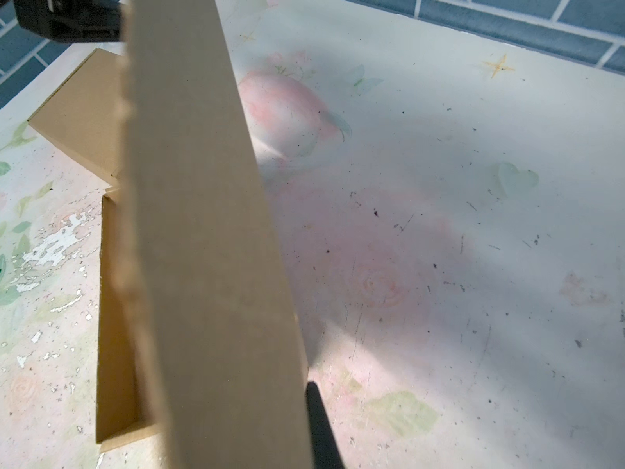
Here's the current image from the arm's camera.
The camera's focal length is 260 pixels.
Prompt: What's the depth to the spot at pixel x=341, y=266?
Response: 25.2 centimeters

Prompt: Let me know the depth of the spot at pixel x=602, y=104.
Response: 28.0 centimeters

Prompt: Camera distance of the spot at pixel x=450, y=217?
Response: 25.7 centimeters

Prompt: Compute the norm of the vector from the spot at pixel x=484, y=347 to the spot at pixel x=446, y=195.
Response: 12.9 centimeters

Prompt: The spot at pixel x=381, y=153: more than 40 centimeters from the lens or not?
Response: no

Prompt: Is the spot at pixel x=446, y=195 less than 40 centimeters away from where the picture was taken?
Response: yes

